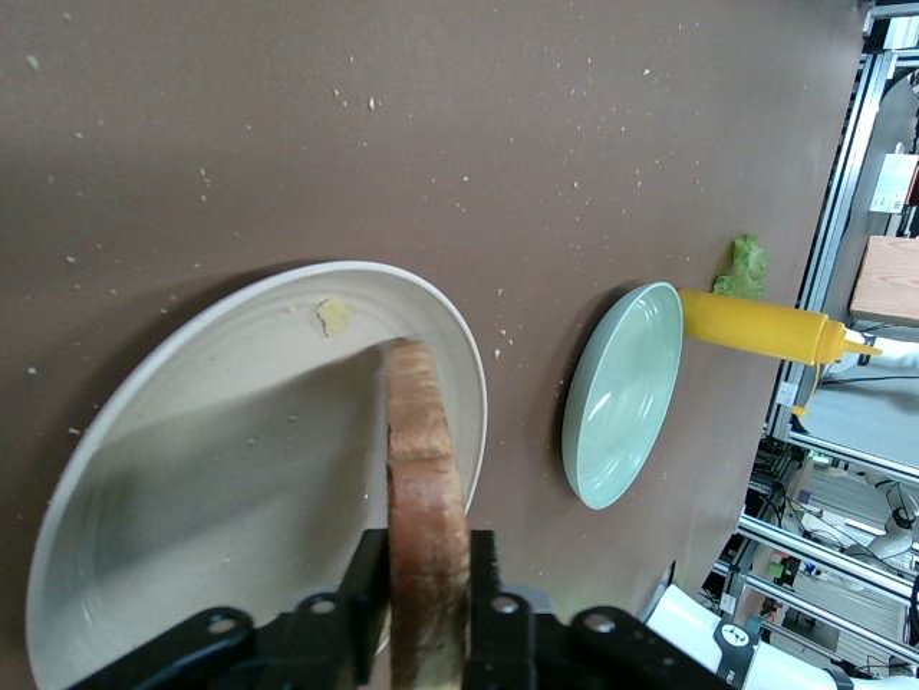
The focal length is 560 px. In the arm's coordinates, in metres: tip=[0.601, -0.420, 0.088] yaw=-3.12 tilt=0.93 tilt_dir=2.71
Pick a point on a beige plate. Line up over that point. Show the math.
Beige plate: at (217, 476)
Spot straight below the gripper: (264, 453)
Gap right in the image ≈ -0.019 m
Gap up in the image ≈ 0.001 m
Image right, in the arm's axes = (cos(yaw), sin(yaw)) = (cos(-3.12), sin(-3.12)) = (-1.000, -0.022)
Image up, in the arm's axes = (-sin(yaw), cos(yaw)) = (0.022, -1.000)
Move = gap right × image right + gap up × image up = -0.019 × (-1.000, -0.022) + 0.001 × (0.022, -1.000) = (0.019, -0.001) m
Goal = tip + move = (0.601, -0.420) + (0.019, -0.001) = (0.620, -0.421) m
Length of the move = √(0.019² + (-0.001)²) = 0.019 m
Lined up to begin with (within 0.02 m)? 0.019 < 0.02, so yes
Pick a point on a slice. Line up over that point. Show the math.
Slice: at (424, 447)
Spot straight below the gripper: (264, 453)
Gap right in the image ≈ 0.017 m
Gap up in the image ≈ 0.025 m
Image right, in the arm's axes = (cos(yaw), sin(yaw)) = (cos(-3.12), sin(-3.12)) = (-1.000, -0.022)
Image up, in the arm's axes = (-sin(yaw), cos(yaw)) = (0.022, -1.000)
Move = gap right × image right + gap up × image up = 0.017 × (-1.000, -0.022) + 0.025 × (0.022, -1.000) = (-0.016, -0.025) m
Goal = tip + move = (0.601, -0.420) + (-0.016, -0.025) = (0.585, -0.445) m
Length of the move = √((-0.016)² + (-0.025)²) = 0.030 m
Lined up to begin with (within 0.02 m)? 0.030 ≥ 0.02, so no
